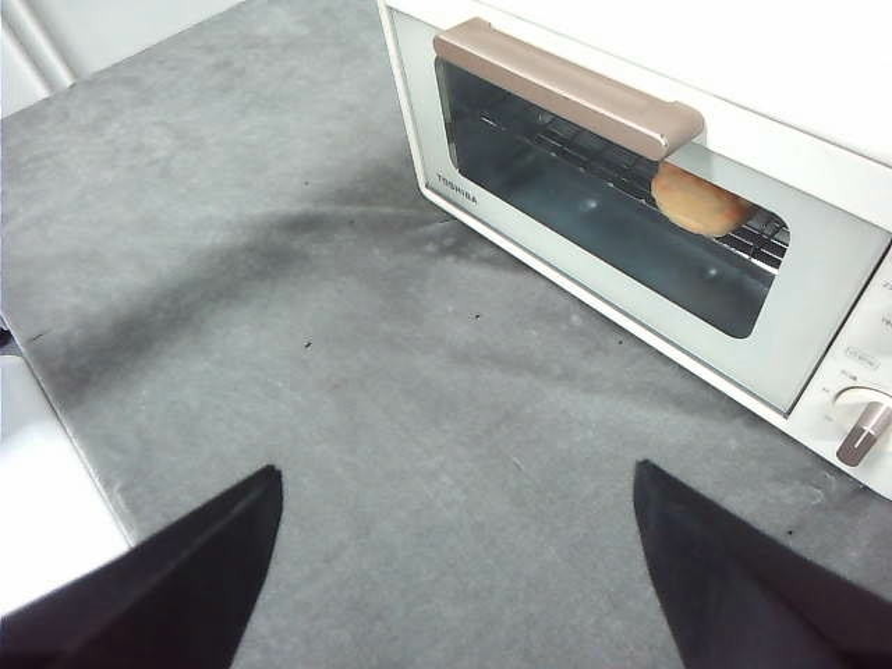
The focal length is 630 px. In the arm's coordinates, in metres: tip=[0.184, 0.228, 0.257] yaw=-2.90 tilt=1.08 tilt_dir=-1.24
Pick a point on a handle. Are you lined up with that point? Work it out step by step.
Handle: pixel (639, 121)
Where the gripper would land if it went straight down: below the picture
Gap right in the picture ~ 0.066 m
Gap up in the picture ~ 0.167 m
Picture right, in the arm's axes = (cos(yaw), sin(yaw)) = (cos(-2.90), sin(-2.90)) = (-0.971, -0.239)
Picture up, in the arm's axes = (-sin(yaw), cos(yaw)) = (0.239, -0.971)
Move = gap right * picture right + gap up * picture up = 0.066 * (-0.971, -0.239) + 0.167 * (0.239, -0.971) = (-0.024, -0.178) m
New position = tip + move = (0.184, 0.228) + (-0.024, -0.178) = (0.160, 0.050) m
Length of the move = sqrt((-0.024)**2 + (-0.178)**2) = 0.180 m
Lined up (within 0.02 m)? 0.180 >= 0.02, so no
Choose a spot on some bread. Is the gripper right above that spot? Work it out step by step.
Bread: pixel (701, 208)
Where the gripper would land if it went straight down: below the picture
Gap right in the picture ~ 0.105 m
Gap up in the picture ~ 0.193 m
Picture right, in the arm's axes = (cos(yaw), sin(yaw)) = (cos(-2.90), sin(-2.90)) = (-0.971, -0.239)
Picture up, in the arm's axes = (-sin(yaw), cos(yaw)) = (0.239, -0.971)
Move = gap right * picture right + gap up * picture up = 0.105 * (-0.971, -0.239) + 0.193 * (0.239, -0.971) = (-0.056, -0.212) m
New position = tip + move = (0.184, 0.228) + (-0.056, -0.212) = (0.128, 0.016) m
Length of the move = sqrt((-0.056)**2 + (-0.212)**2) = 0.219 m
Lined up (within 0.02 m)? 0.219 >= 0.02, so no
